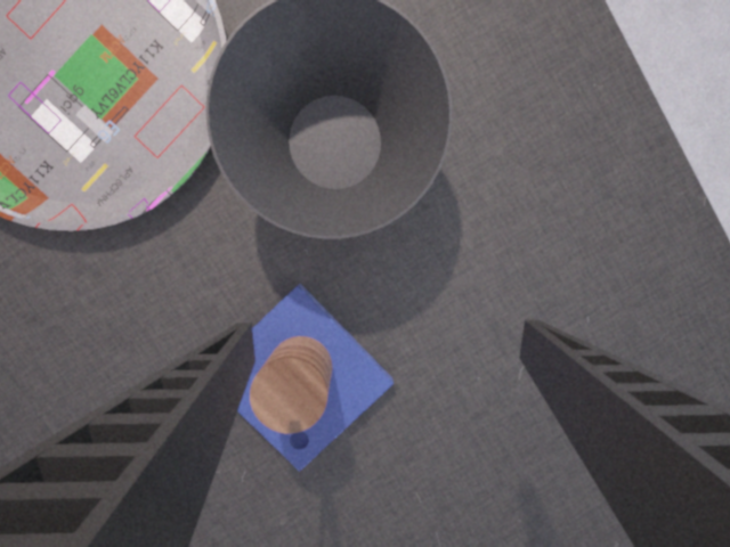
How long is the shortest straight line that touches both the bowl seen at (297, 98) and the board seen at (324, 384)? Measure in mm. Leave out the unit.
41
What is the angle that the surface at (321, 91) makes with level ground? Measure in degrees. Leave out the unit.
57
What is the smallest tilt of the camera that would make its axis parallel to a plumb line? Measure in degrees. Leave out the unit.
5
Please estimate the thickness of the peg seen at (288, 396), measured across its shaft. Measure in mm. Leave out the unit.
31
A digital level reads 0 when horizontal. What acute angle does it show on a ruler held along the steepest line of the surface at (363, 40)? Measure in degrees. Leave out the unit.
61
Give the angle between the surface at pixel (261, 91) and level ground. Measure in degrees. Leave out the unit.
60
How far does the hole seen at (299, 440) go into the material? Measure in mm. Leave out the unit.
4
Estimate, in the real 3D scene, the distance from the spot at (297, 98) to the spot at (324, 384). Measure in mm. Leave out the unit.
130
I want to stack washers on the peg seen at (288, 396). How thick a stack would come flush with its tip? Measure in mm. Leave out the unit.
38
